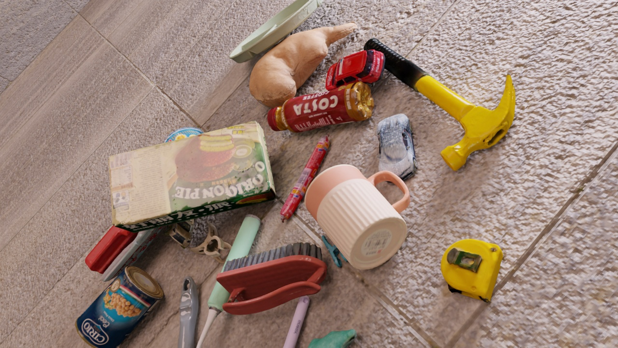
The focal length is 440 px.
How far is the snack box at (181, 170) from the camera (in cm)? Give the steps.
Endpoints: (111, 198), (269, 159)
Real span ≈ 24.9 cm
Span in pixels = √((269 − 111)² + (198 − 159)²) = 163 px
Depth = focal length × real span / span in pixels = 440 × 24.9 / 163 = 67.2 cm
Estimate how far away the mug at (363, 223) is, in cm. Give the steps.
Endpoints: (304, 200), (410, 200)
Real span ≈ 12.7 cm
Span in pixels = 410 − 304 = 106 px
Depth = focal length × real span / span in pixels = 440 × 12.7 / 106 = 52.7 cm
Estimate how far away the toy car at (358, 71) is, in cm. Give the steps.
Endpoints: (326, 73), (384, 64)
Real span ≈ 9.1 cm
Span in pixels = √((384 − 326)² + (73 − 64)²) = 59 px
Depth = focal length × real span / span in pixels = 440 × 9.1 / 59 = 67.9 cm
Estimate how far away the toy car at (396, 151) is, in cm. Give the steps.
Endpoints: (400, 113), (404, 181)
Real span ≈ 9.0 cm
Span in pixels = √((404 − 400)² + (181 − 113)²) = 68 px
Depth = focal length × real span / span in pixels = 440 × 9.0 / 68 = 58.2 cm
